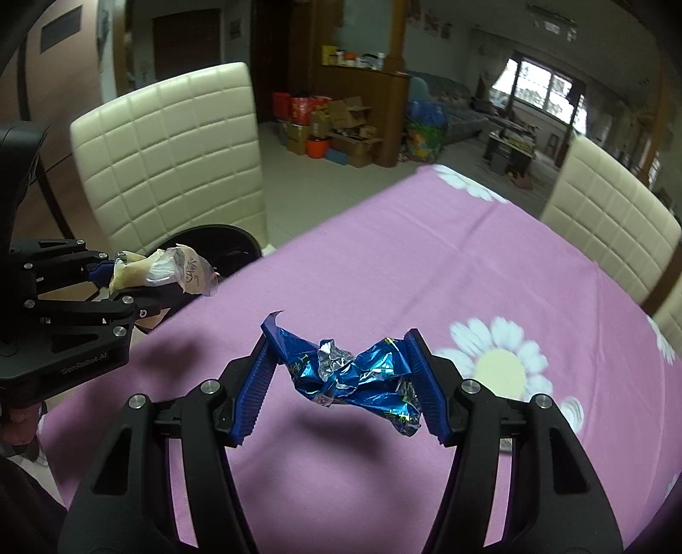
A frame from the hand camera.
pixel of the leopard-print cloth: not in view
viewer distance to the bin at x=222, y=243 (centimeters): 41
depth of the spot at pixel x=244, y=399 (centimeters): 7
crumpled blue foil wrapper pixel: x=362, y=379
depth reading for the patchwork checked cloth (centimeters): no patchwork checked cloth in this image
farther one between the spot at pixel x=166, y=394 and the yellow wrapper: spot at pixel x=166, y=394
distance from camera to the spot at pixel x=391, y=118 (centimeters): 186
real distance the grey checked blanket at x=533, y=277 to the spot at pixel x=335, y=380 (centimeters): not in this picture
